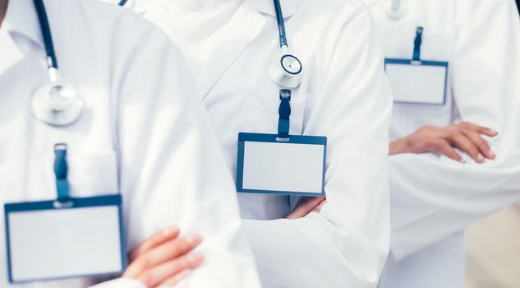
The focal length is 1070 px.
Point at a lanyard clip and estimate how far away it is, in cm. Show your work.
Pixel: (61, 172)
Edge pixels: (59, 143), (63, 201)
Apparent size = sqrt((63 - 59)^2 + (201 - 143)^2) = 58 px
Physical size: about 5.1 cm
Distance = focal length * physical size / apparent size = 1070 * 5.1 / 58 = 94.1 cm
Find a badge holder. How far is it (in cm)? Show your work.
Pixel: (65, 234)
Edge pixels: (6, 241), (122, 226)
Apparent size = sqrt((122 - 6)^2 + (241 - 226)^2) = 117 px
Physical size: about 10.3 cm
Distance = focal length * physical size / apparent size = 1070 * 10.3 / 117 = 94.2 cm
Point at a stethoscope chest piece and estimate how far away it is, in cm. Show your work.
Pixel: (57, 104)
Edge pixels: (30, 103), (83, 104)
Apparent size = sqrt((83 - 30)^2 + (104 - 103)^2) = 53 px
Physical size: about 4.7 cm
Distance = focal length * physical size / apparent size = 1070 * 4.7 / 53 = 94.9 cm
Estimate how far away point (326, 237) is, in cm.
113.5
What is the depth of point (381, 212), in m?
1.180
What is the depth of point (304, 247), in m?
1.138
